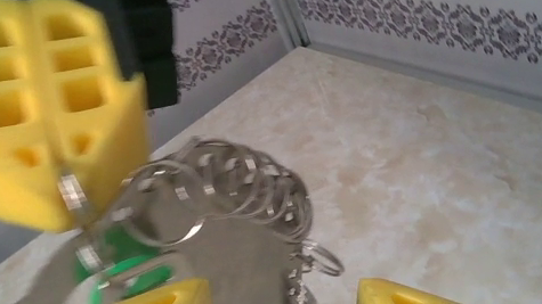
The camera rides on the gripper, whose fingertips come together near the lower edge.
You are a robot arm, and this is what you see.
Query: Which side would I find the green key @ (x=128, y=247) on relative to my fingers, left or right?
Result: left
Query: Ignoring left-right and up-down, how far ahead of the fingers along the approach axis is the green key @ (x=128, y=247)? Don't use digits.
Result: eighteen millimetres
